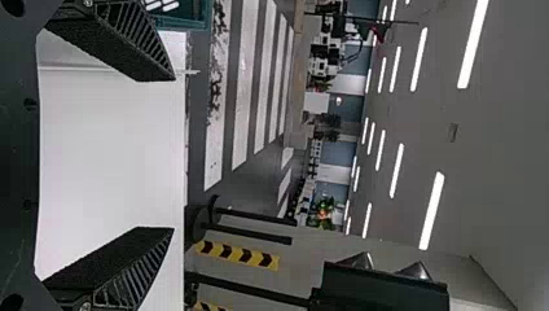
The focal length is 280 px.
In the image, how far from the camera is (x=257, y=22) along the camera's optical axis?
3.503 metres

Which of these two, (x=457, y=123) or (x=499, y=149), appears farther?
(x=457, y=123)

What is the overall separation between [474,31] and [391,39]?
6336 millimetres

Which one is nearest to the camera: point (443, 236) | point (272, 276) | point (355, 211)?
point (272, 276)

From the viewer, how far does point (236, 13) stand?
2792 mm

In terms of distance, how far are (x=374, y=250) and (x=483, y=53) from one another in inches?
103.17

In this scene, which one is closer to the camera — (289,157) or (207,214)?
(207,214)

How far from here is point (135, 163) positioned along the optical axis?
0.518m

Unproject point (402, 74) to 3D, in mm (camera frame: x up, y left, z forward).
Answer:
(2053, -3277, 7194)

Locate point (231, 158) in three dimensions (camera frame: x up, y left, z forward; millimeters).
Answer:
(-53, 504, 3266)

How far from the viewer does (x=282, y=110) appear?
20.021 ft

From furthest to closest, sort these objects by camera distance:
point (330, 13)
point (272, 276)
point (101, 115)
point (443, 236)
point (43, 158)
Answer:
1. point (330, 13)
2. point (443, 236)
3. point (272, 276)
4. point (101, 115)
5. point (43, 158)

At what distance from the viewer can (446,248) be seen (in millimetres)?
3427

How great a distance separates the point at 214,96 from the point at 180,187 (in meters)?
2.016

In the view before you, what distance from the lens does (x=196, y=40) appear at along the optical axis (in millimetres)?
2137

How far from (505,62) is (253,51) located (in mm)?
2713

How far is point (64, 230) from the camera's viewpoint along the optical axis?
39.0 centimetres

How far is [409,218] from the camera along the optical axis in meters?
4.932

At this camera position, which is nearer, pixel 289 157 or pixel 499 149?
pixel 499 149

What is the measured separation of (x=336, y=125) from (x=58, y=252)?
14.035m

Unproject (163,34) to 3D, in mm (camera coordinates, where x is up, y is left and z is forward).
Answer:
(234, 216, 545)

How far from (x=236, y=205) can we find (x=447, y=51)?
13.200 feet

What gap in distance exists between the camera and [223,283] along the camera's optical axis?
1744 millimetres
